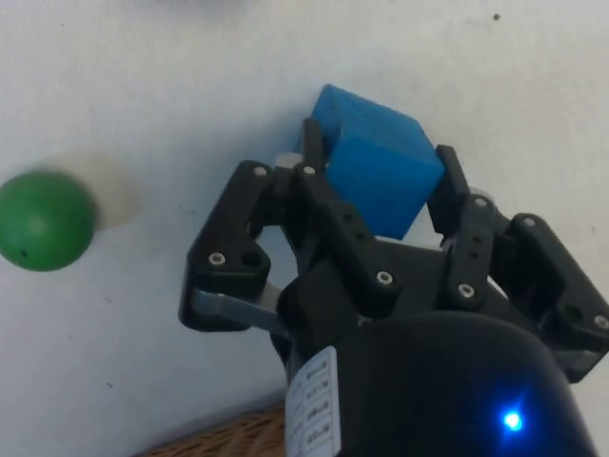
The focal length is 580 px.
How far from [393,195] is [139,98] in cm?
12.1

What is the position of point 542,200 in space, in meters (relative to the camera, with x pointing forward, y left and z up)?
(0.318, -0.129, 0.021)

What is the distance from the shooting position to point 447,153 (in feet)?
0.71

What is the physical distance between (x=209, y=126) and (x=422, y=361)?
18.4 cm

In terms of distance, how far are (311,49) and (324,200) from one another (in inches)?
4.32

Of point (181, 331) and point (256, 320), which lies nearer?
point (256, 320)

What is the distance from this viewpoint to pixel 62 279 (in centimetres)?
30.5

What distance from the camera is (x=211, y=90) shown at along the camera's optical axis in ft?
0.84

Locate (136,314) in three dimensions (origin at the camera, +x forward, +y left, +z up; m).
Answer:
(0.327, 0.096, -0.043)

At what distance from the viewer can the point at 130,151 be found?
0.27 meters

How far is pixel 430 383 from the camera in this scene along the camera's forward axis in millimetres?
106

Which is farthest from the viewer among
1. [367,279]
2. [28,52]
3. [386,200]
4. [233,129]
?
[233,129]

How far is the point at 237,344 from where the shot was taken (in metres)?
0.35

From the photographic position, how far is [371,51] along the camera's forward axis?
255 mm

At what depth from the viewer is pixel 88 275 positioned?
0.30 meters

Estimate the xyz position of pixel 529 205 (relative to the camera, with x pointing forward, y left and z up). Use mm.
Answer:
(319, -122, 18)

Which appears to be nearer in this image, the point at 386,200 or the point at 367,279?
the point at 367,279

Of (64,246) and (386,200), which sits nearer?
(386,200)

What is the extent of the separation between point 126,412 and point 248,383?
0.08 metres

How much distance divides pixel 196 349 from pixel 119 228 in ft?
0.32

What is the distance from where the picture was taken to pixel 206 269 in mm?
144

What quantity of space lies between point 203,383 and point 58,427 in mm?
98

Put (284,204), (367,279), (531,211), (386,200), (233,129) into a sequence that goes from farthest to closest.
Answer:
(531,211) > (233,129) > (386,200) > (284,204) > (367,279)
